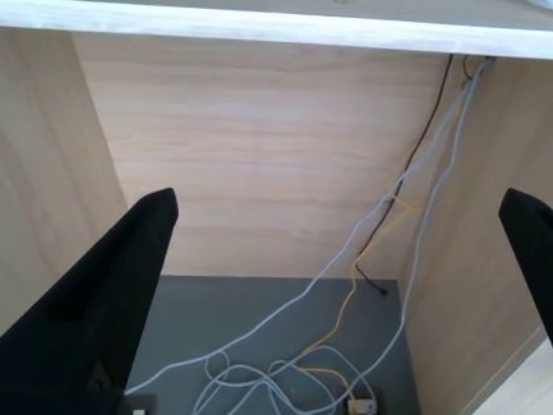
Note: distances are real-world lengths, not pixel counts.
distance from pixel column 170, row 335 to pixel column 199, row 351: 9.9cm.
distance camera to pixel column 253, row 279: 130.8cm.
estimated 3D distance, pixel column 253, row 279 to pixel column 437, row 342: 56.9cm.
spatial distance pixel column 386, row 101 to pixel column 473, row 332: 49.4cm.
